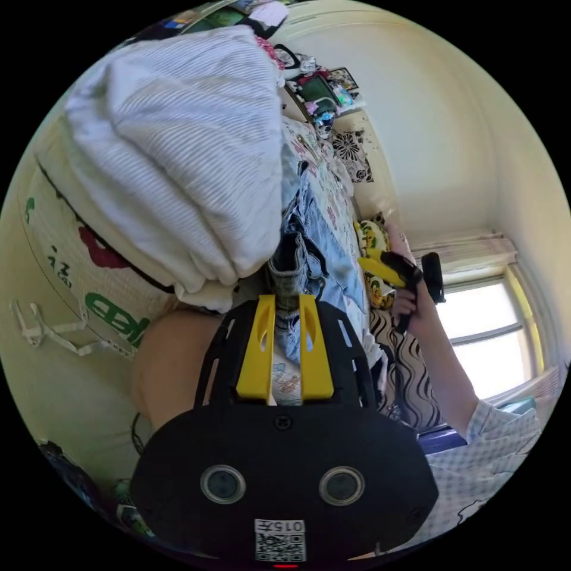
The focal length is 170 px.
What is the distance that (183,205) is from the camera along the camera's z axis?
0.07 m

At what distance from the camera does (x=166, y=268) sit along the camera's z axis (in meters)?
0.10

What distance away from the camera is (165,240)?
88mm

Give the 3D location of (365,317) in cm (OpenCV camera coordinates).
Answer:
(57.5, 19.8, 115.4)

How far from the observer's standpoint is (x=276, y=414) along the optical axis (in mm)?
48

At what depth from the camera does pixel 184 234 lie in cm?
8.3

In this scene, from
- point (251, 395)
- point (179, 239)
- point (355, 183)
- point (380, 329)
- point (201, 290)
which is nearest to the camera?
point (251, 395)

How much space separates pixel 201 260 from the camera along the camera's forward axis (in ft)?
0.35

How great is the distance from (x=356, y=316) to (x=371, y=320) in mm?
705

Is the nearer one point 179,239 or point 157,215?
point 157,215

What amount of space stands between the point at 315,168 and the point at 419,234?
7.638ft

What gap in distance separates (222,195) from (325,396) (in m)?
0.10

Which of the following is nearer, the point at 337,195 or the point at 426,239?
the point at 337,195

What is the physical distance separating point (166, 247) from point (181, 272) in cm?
2.3

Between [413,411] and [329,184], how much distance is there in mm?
1685

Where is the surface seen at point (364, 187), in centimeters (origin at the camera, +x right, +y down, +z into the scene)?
(96.3, -129.3, 172.8)

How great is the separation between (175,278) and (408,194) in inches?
104.28

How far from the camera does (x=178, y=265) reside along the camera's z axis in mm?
105

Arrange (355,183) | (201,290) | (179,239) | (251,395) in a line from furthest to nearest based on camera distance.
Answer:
1. (355,183)
2. (201,290)
3. (179,239)
4. (251,395)

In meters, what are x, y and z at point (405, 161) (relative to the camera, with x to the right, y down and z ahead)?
(1.462, -1.604, 1.370)

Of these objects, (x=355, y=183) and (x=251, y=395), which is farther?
(x=355, y=183)

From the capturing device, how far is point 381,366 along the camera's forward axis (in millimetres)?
851

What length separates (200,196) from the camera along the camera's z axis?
2.68 inches
